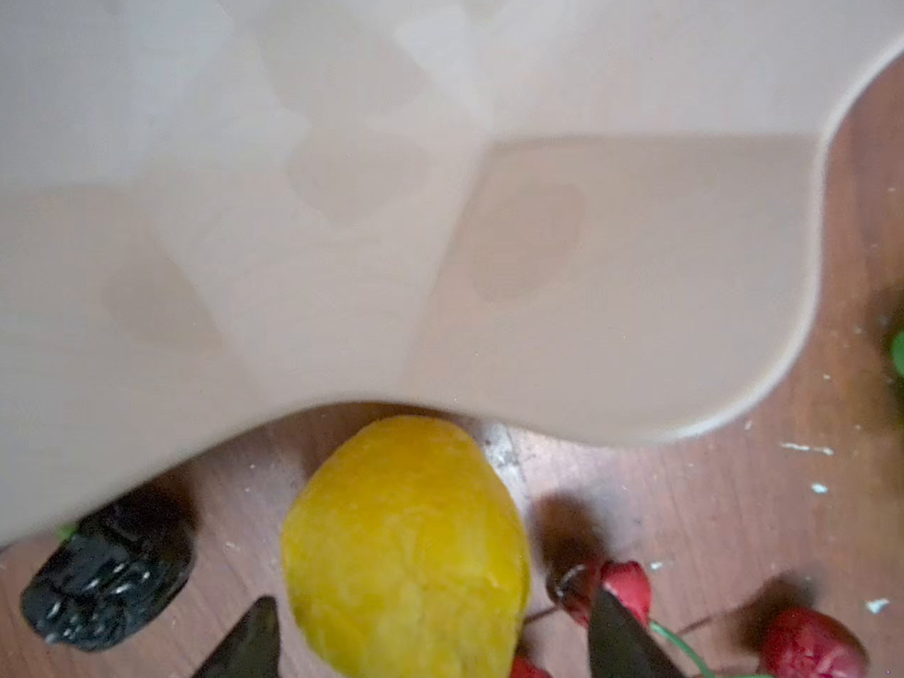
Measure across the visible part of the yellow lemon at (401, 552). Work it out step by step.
True span ~ 4.9 cm
Edges: (316, 474), (512, 653)
Apparent span = sqrt((512 - 316)**2 + (653 - 474)**2) = 265 px
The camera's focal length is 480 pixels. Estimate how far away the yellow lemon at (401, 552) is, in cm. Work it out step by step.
Distance = focal length * true span / apparent span = 480 * 4.9 / 265 = 8.9 cm
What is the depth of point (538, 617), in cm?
14.8
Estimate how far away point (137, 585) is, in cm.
10.9
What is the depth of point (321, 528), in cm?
9.2
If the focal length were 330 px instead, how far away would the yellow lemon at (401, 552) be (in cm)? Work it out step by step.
Distance = focal length * true span / apparent span = 330 * 4.9 / 265 = 6.1 cm
